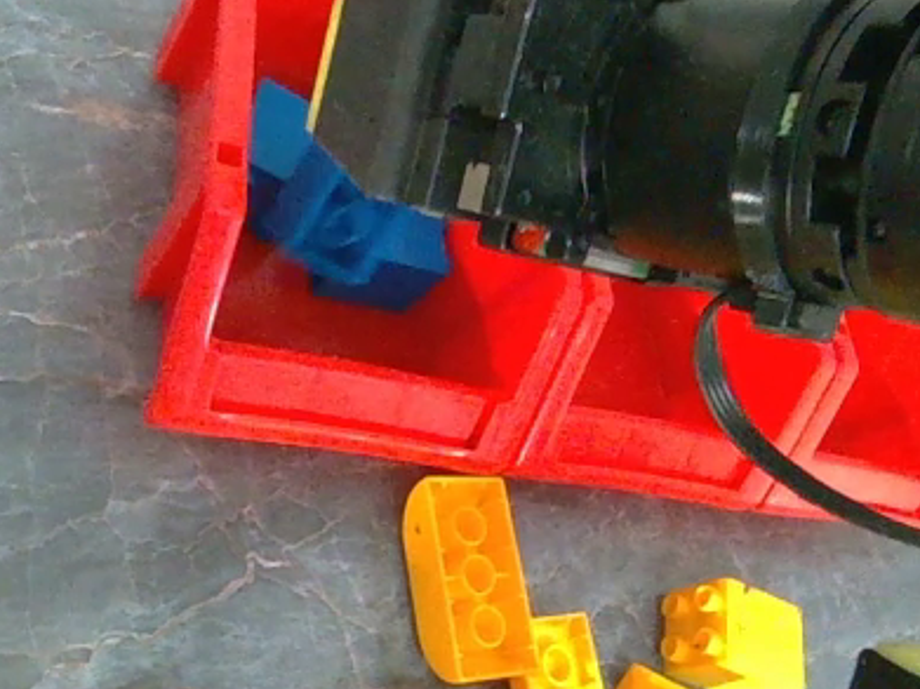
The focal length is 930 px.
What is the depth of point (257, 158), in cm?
30.0
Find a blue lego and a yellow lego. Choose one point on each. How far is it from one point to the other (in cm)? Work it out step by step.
Blue lego: at (375, 252), depth ≈ 31.0 cm
Yellow lego: at (730, 645), depth ≈ 32.2 cm
Offset across the image ≈ 18.4 cm
Depth offset = 32.2 − 31.0 = 1.2 cm
Straight-line distance = √(offset across the image² + depth offset²) = √(18.4² + 1.2²) = 18.4 cm
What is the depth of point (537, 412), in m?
0.298
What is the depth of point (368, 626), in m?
0.291
